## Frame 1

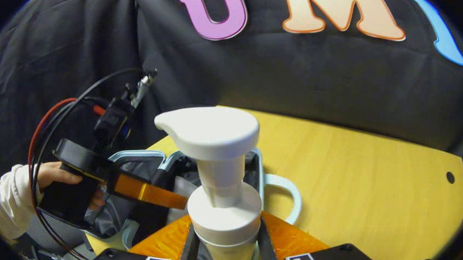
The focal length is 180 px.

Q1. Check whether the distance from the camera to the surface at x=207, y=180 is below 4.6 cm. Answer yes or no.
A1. No

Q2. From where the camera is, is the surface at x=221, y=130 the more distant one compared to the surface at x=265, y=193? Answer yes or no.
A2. No

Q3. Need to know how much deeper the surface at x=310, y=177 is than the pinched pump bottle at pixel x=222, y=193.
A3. Approximately 29.2 cm.

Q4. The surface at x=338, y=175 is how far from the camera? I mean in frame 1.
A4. 35.1 cm from the camera.

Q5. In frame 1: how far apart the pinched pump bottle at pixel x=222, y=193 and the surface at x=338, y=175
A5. Just about 38.7 cm.

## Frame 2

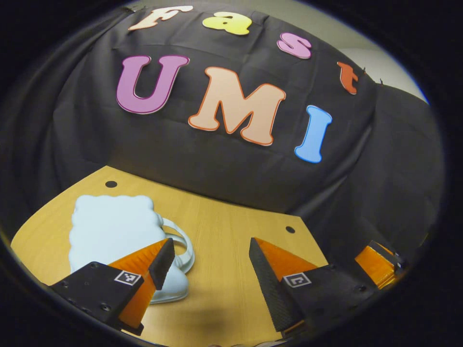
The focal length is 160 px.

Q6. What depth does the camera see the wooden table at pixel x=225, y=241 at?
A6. 46.1 cm from the camera.

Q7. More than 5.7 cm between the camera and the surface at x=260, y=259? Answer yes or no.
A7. Yes

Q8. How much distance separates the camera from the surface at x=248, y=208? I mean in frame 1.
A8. Roughly 8.9 cm.

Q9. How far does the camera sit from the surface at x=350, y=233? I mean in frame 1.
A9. Maybe 21.1 cm.

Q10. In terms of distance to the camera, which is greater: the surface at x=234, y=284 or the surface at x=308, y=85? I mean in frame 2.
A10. The surface at x=308, y=85 is deeper.

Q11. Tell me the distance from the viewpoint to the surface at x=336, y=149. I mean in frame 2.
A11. Around 63.0 cm.

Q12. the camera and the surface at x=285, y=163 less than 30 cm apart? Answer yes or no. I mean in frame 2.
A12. No

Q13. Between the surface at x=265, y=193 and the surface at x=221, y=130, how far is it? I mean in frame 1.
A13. 33.9 cm

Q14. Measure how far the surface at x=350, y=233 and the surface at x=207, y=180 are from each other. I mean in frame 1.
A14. About 33.2 cm apart.

